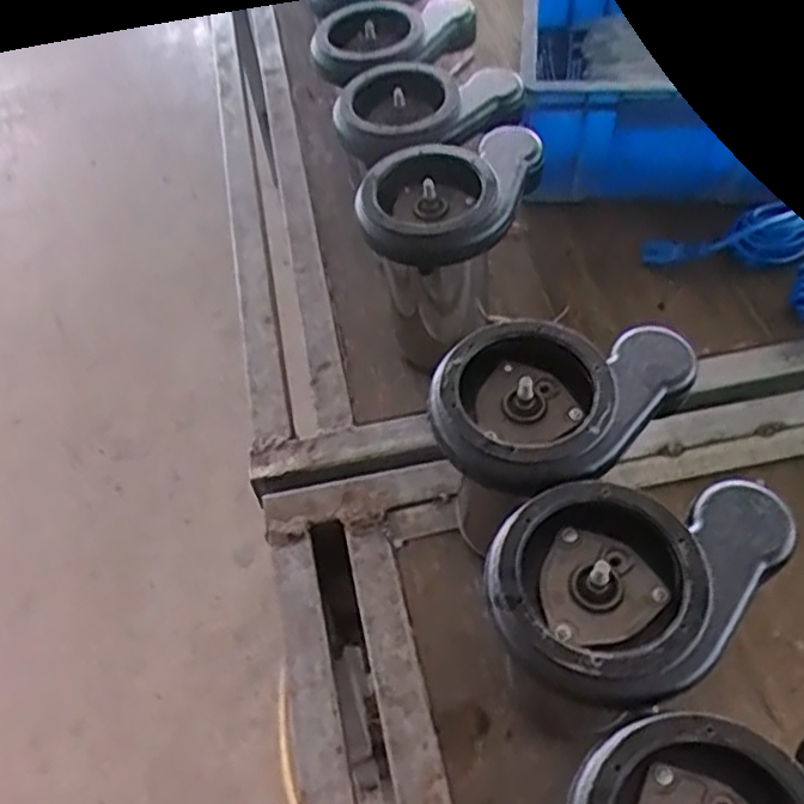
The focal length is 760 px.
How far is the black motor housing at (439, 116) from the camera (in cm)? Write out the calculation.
Edge pixels: (334, 127), (520, 79)
Physical size ≈ 17.6 cm
Size in the image = √((520 - 334)² + (127 - 79)²) = 192 px
Depth = focal length · physical size / size in the image = 760 · 17.6 / 192 = 69.7 cm
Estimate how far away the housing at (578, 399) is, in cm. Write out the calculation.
Edge pixels: (429, 387), (692, 387)
Physical size ≈ 17.1 cm
Size in the image = 692 - 429 = 263 px
Depth = focal length · physical size / size in the image = 760 · 17.1 / 263 = 49.4 cm
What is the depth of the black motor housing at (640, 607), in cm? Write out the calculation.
Edge pixels: (485, 556), (792, 556)
Physical size ≈ 17.2 cm
Size in the image = 792 - 485 = 307 px
Depth = focal length · physical size / size in the image = 760 · 17.2 / 307 = 42.6 cm
